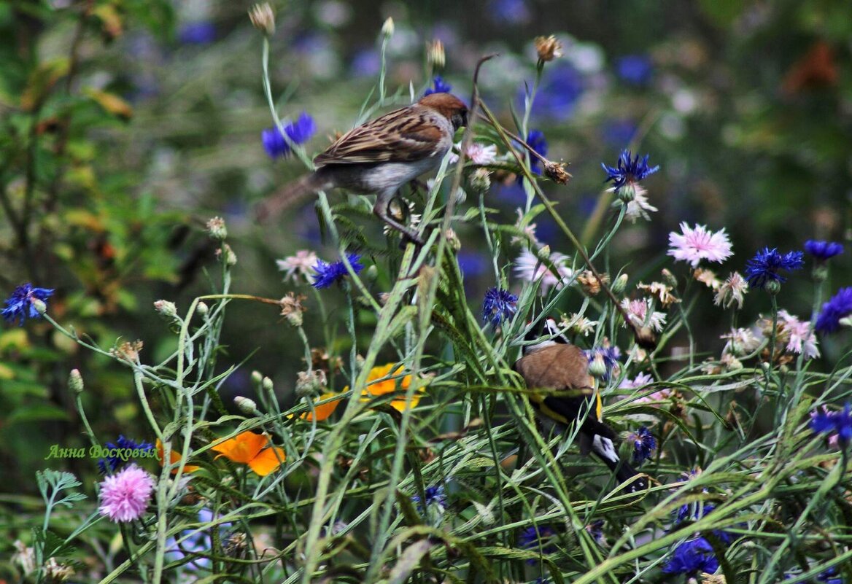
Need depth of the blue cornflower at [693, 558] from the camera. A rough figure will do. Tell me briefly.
About 75 centimeters.
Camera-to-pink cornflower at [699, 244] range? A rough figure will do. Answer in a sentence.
The depth is 83 centimeters.
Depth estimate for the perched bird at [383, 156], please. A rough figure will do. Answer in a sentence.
It's about 87 centimeters away.
